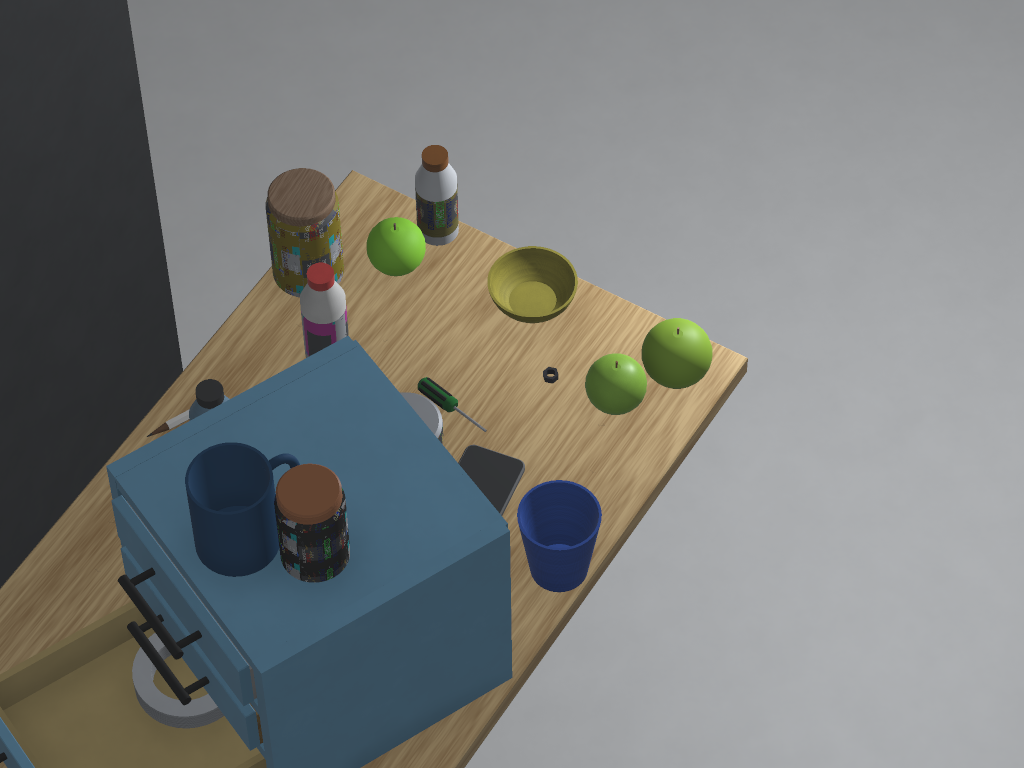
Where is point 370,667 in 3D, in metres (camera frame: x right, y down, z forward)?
(-0.140, 0.280, 3.186)

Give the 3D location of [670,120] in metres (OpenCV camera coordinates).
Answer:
(0.241, -0.401, 4.907)

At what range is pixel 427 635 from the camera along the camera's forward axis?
10.531 feet

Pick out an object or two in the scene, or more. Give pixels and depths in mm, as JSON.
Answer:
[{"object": "bowl", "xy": [532, 284], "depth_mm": 3691}, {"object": "screwdriver", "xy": [442, 398], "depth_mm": 3578}]

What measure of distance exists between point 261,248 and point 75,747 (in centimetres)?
156.1

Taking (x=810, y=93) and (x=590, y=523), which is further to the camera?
(x=810, y=93)

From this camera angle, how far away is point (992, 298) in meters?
4.698

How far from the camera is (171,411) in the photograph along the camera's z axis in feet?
11.789

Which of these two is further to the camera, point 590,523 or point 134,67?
point 134,67

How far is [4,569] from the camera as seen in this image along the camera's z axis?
419.7 centimetres

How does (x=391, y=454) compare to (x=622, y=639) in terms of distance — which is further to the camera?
(x=622, y=639)

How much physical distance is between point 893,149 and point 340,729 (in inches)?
75.84

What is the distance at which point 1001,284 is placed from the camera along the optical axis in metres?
4.713

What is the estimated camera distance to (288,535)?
3067 mm

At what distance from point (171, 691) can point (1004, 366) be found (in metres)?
1.690

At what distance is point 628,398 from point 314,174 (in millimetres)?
434

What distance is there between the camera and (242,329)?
12.011 feet

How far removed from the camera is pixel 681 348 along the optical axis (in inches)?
139.85
